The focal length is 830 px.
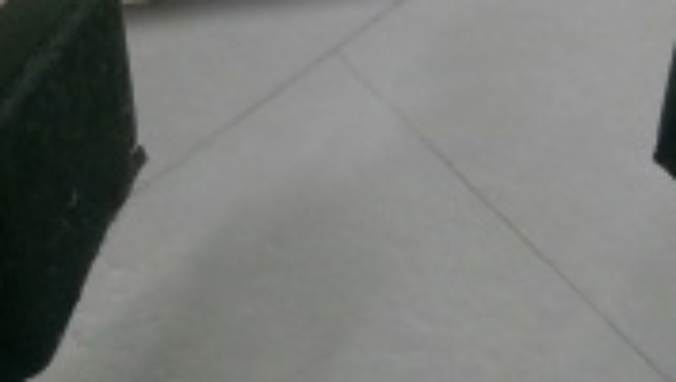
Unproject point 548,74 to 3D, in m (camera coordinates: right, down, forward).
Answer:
(0.039, -0.022, 0.154)

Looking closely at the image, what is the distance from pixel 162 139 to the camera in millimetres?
145

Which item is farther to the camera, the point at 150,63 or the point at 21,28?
the point at 150,63

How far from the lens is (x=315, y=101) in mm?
150

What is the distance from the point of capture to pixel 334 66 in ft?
0.500

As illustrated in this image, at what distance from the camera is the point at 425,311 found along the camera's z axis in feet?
0.446

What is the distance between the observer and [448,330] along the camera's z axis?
13.5cm

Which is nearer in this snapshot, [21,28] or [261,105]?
[21,28]

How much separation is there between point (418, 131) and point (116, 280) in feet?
0.188

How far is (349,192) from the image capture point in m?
0.143

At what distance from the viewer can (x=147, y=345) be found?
131 mm

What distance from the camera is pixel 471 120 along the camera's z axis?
15.0 centimetres

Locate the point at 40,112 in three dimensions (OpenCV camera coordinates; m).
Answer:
(-0.030, -0.008, 0.083)

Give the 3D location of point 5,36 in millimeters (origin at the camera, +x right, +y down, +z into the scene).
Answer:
(-36, -17, 89)

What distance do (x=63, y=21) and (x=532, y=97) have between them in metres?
0.090

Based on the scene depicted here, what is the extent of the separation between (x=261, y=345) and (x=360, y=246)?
0.075 ft

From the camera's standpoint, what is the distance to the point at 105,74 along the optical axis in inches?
3.97

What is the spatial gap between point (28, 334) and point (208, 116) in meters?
0.070

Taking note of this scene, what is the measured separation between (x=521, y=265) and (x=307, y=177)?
0.039 meters
